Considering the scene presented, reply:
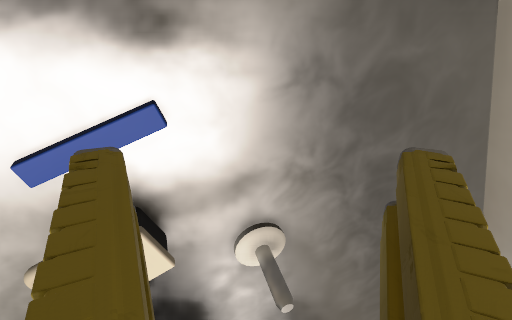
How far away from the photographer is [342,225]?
437 millimetres

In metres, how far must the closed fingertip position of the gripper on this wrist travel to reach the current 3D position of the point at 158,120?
0.157

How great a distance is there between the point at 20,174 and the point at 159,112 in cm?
12.6

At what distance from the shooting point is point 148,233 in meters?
0.286

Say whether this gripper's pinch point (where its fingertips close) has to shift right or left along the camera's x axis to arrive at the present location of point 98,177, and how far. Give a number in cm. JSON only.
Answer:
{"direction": "left", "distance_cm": 6.0}

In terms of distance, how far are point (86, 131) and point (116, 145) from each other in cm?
2.6

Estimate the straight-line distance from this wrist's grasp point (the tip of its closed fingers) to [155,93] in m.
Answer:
0.167

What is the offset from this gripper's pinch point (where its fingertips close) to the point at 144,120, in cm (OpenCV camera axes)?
(-10.1, -4.7, 11.6)

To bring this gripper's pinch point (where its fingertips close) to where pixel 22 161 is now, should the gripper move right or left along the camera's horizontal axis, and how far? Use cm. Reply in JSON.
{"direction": "left", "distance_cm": 19.7}

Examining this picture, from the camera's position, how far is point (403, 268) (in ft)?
0.293

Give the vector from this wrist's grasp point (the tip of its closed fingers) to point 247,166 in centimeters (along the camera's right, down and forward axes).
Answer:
(-1.3, -0.5, 18.8)

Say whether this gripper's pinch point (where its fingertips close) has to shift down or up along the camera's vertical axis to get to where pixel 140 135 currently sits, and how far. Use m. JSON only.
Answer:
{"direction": "up", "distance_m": 0.034}

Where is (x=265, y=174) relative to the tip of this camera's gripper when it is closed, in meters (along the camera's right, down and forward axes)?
(0.008, 0.004, 0.202)

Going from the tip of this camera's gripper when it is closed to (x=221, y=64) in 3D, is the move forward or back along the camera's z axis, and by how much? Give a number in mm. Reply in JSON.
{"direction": "forward", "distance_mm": 124}

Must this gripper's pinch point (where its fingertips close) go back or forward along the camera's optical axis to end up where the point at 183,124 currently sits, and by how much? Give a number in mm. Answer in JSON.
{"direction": "forward", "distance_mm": 141}

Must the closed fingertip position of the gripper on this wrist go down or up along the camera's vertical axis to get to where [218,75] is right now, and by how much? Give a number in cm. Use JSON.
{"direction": "up", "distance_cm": 9.0}

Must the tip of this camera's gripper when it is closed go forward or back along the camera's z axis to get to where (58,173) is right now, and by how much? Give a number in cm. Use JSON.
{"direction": "forward", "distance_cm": 11.6}

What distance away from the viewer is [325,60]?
11.80 inches

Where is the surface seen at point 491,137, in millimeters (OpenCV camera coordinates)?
(579, -55, 740)

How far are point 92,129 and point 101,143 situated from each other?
1.4 cm
